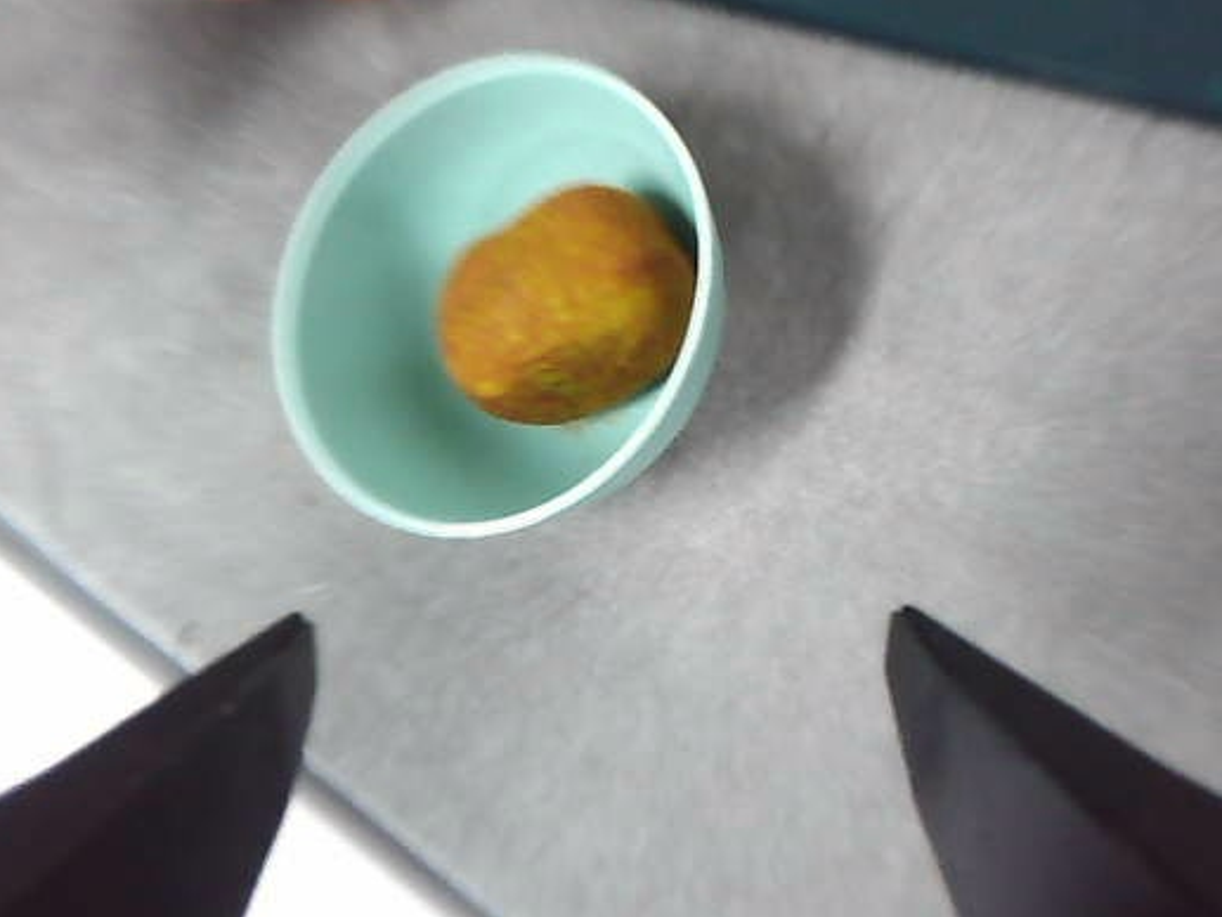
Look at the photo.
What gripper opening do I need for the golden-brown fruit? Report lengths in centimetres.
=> The golden-brown fruit is roughly 6.7 centimetres across.
